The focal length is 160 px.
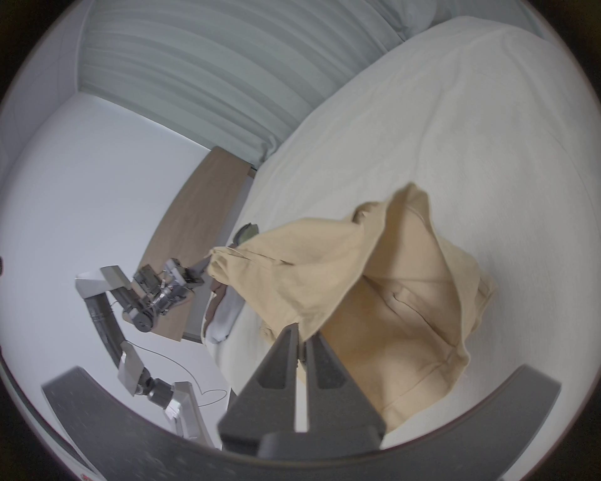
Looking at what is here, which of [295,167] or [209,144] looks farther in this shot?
[209,144]

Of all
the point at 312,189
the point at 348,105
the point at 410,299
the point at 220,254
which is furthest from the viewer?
the point at 348,105

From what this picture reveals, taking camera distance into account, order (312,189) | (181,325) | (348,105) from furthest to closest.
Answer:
(181,325)
(348,105)
(312,189)

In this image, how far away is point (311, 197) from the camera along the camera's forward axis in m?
0.409

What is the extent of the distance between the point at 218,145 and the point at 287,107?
2.276 feet

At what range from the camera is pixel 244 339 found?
15.20 inches

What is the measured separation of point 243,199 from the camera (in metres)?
1.306

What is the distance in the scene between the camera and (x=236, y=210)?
1242mm

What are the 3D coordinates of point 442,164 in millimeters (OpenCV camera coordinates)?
(184, -99, 155)

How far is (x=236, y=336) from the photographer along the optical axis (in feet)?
1.416

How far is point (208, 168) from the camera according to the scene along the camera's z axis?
1154 mm

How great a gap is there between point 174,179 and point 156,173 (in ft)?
0.502

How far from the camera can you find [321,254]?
192 millimetres

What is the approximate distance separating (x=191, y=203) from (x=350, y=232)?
1.220 metres

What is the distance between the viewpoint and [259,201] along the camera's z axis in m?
0.856

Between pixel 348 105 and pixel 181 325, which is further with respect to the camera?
pixel 181 325

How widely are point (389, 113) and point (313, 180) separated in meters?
0.261

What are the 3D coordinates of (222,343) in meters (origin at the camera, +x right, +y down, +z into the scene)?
(-0.282, 0.372, 0.493)

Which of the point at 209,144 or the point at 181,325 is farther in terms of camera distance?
the point at 209,144

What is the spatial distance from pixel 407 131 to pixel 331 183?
0.194 metres

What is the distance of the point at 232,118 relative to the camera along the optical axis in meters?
1.024

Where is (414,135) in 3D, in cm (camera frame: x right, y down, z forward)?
(19.4, -17.8, 20.9)

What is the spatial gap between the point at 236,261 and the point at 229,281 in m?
0.047
